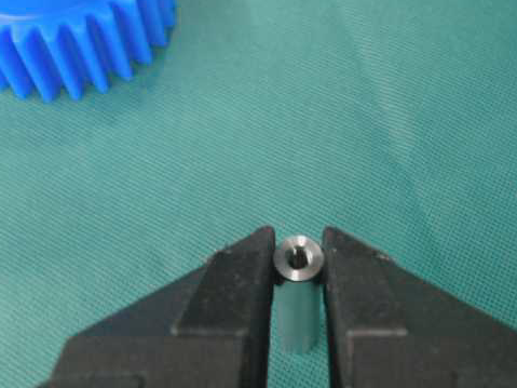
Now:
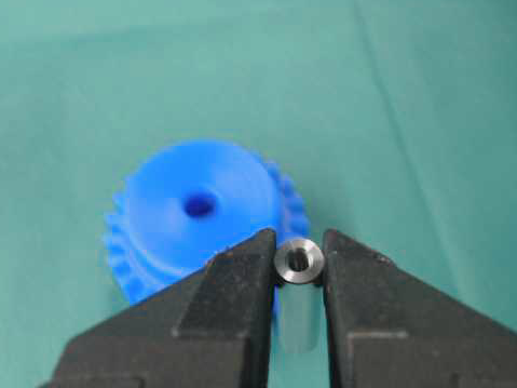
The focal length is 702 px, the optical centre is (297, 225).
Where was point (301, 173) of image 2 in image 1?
out of view
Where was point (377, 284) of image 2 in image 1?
on the gripper
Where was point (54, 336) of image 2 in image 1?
out of view
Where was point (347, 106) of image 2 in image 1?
out of view
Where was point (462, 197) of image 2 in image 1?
out of view
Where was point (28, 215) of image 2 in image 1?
out of view
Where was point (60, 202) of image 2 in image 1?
out of view
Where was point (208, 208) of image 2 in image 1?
out of view
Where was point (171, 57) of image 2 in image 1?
out of view
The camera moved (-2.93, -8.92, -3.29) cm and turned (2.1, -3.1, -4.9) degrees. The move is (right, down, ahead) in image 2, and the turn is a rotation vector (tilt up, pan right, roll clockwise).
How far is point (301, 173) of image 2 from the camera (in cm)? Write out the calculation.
Same point in image 1: out of view, so can't triangulate
Depth by eye ≈ 32.2 cm
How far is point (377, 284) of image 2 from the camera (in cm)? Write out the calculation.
Same point in image 1: it moves with the camera, so can't triangulate
Depth by eye ≈ 12.1 cm
